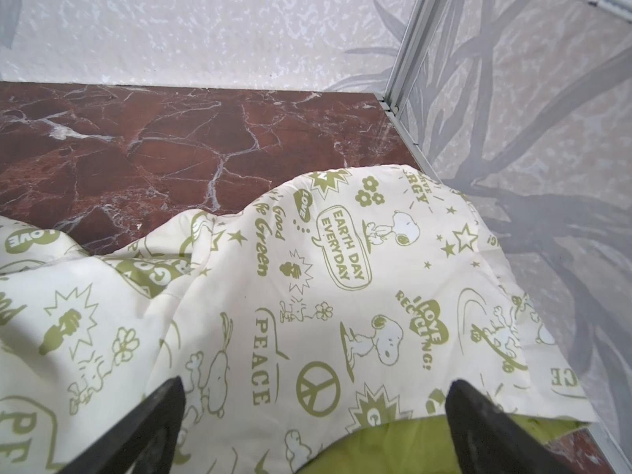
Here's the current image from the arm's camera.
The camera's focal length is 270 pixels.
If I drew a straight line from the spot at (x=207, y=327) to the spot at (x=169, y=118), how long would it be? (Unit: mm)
310 millimeters

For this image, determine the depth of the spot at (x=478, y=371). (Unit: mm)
Somewhere near 214 millimeters.

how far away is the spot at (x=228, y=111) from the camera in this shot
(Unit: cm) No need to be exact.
Depth: 37 centimeters.

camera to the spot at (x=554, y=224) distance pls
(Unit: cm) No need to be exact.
Roughly 29 centimeters.

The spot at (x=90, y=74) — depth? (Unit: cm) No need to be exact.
It's roughly 38 centimeters from the lens.

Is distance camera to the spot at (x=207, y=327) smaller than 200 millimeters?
yes

